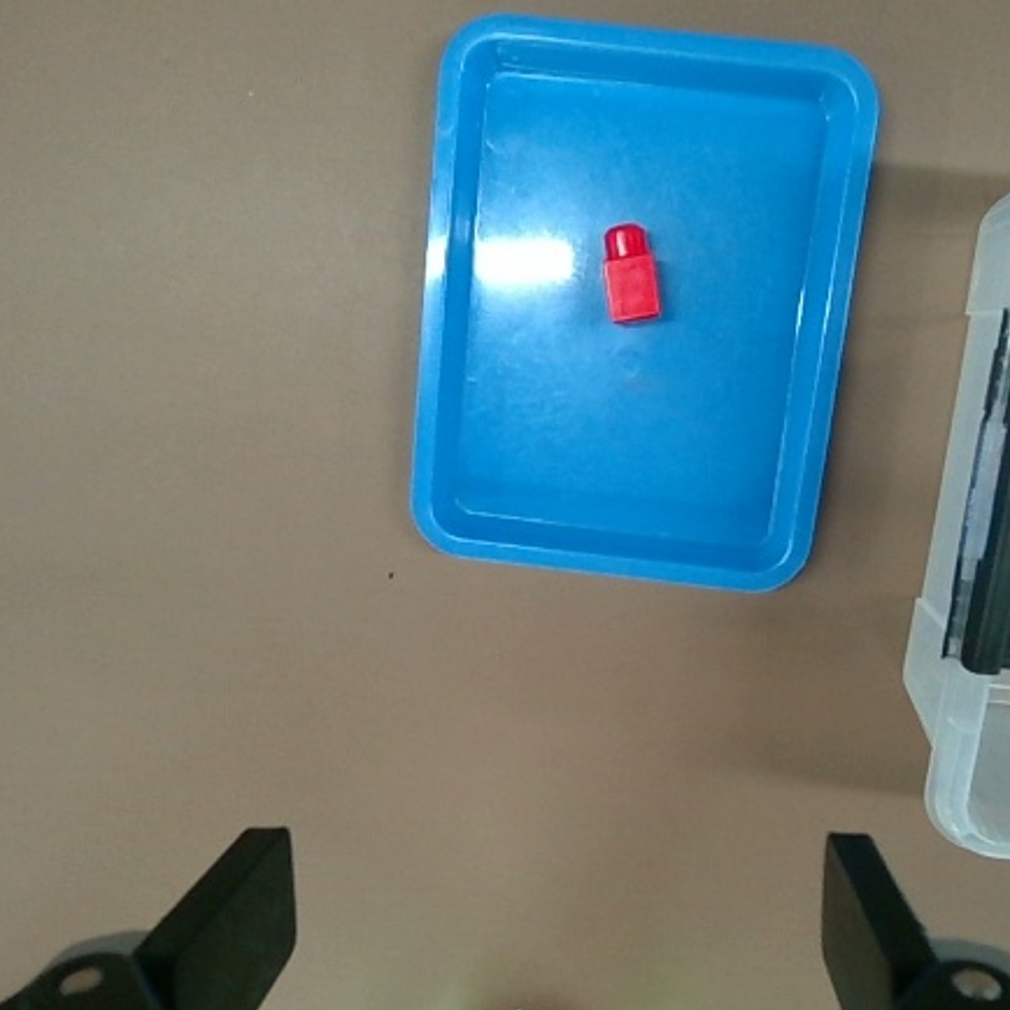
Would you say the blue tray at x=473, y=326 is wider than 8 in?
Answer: yep
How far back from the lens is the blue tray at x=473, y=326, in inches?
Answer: 23
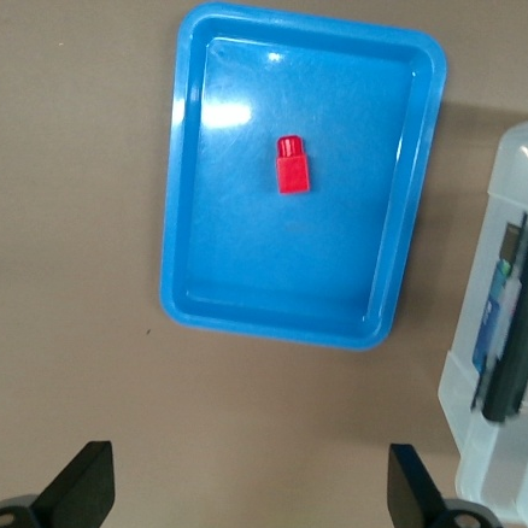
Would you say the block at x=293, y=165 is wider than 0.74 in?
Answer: yep
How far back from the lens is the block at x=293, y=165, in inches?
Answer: 19
